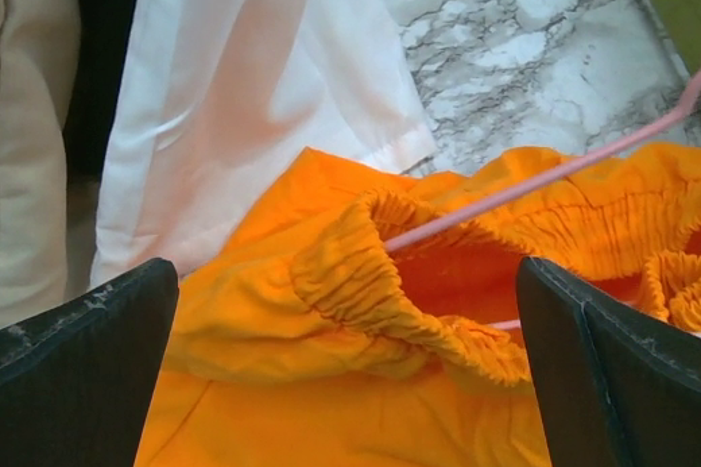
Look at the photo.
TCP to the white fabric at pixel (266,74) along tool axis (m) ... 0.178
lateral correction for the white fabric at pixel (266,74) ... left
